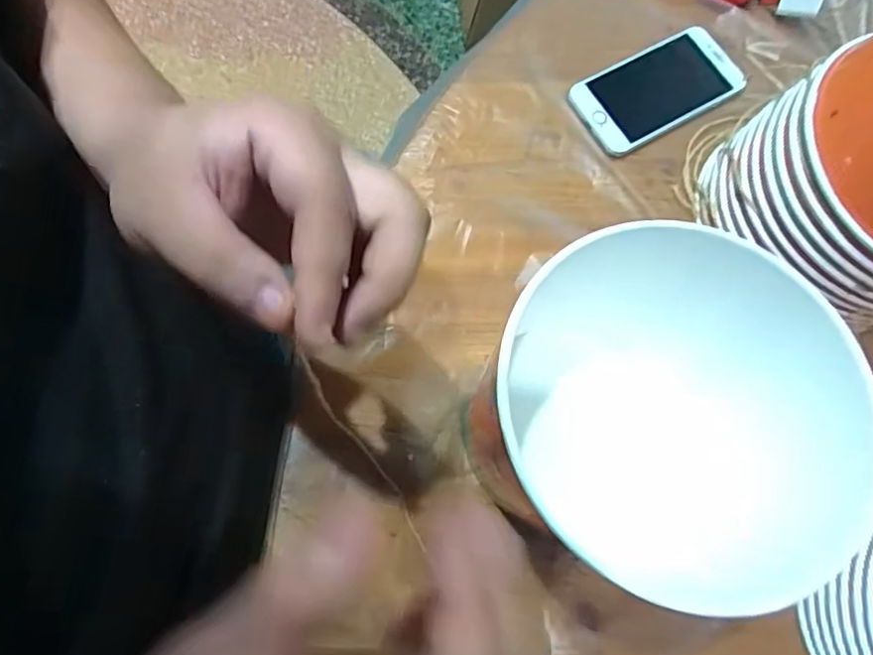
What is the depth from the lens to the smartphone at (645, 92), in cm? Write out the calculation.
Edges: (585, 128), (726, 55)
Actual size across the view ≈ 12.2 cm
Apparent size = √((726 − 585)² + (128 − 55)²) = 159 px
Focal length ≈ 570 px
Distance = focal length × actual size / apparent size = 570 × 12.2 / 159 = 43.7 cm
